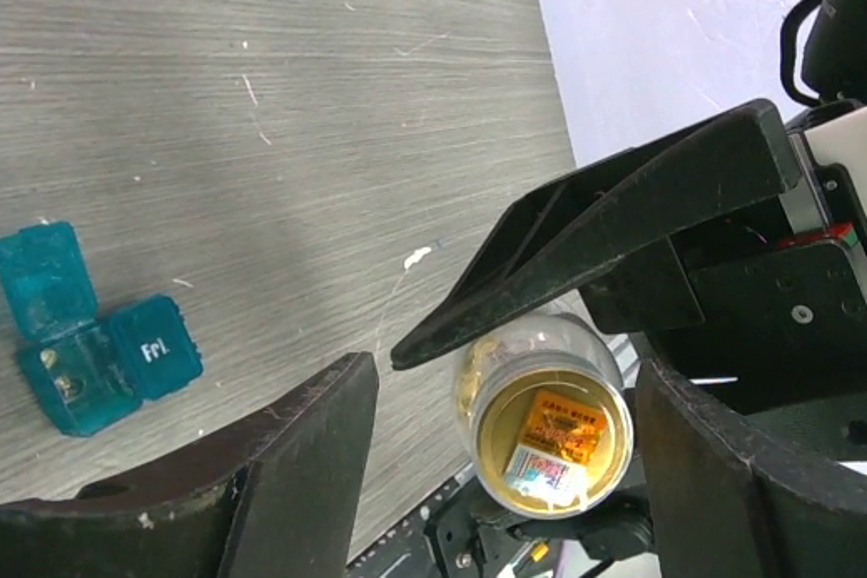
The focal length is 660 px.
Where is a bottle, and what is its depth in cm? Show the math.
Position in the image: (543, 420)
Endpoints: (509, 323), (583, 509)
Span in the image = sqrt((583 - 509)**2 + (509 - 323)**2) = 200 px
Actual span ~ 5.2 cm
Depth = focal length * actual span / span in the image = 660 * 5.2 / 200 = 17.2 cm
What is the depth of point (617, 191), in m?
0.172
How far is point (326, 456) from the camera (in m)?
0.111
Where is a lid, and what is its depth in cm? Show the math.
Position in the image: (39, 264)
Endpoints: (26, 230), (66, 332)
Span in the image = sqrt((66 - 26)**2 + (332 - 230)**2) = 110 px
Actual span ~ 4.0 cm
Depth = focal length * actual span / span in the image = 660 * 4.0 / 110 = 24.0 cm
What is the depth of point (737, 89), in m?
0.627
